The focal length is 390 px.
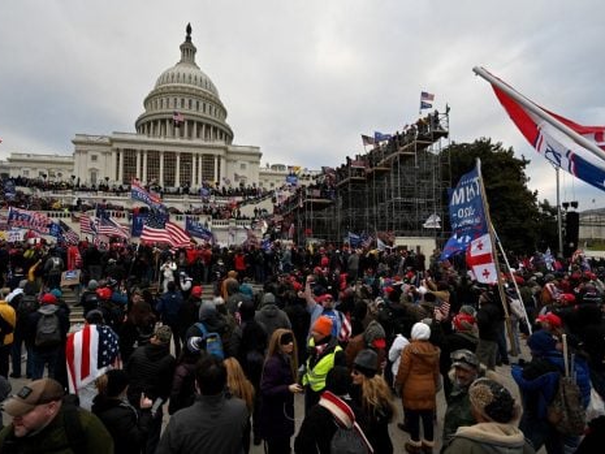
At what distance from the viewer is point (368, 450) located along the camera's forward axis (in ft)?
8.01

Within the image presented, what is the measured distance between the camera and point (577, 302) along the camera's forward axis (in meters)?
7.07

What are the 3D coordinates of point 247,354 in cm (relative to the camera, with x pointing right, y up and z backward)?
(-60, -140, -425)

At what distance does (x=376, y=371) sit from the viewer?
3.00 metres

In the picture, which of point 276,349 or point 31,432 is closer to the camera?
point 31,432

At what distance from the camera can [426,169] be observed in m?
25.4

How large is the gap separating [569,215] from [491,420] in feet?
61.9

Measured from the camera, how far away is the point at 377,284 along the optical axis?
10788 mm

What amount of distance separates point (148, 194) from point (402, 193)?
1544 cm

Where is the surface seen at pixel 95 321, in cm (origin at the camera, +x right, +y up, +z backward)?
(-236, -108, -432)

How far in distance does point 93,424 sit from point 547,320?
12.7ft

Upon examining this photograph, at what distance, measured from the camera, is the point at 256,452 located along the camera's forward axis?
4271 millimetres

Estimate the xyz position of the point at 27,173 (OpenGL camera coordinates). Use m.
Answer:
(-51.35, 9.97, -70.23)

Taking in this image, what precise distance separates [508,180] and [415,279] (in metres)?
20.4

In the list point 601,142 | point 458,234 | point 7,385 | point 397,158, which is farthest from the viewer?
point 397,158

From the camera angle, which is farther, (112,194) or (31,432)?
(112,194)

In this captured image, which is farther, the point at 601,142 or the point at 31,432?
the point at 601,142

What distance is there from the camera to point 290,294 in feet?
22.3

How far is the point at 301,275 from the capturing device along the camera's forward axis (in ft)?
35.9

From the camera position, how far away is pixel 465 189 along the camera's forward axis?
685 centimetres

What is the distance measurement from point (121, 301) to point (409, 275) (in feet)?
24.6

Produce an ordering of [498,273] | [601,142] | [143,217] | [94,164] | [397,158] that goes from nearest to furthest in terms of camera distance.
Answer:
[601,142]
[498,273]
[143,217]
[397,158]
[94,164]

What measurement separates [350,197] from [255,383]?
23866 mm
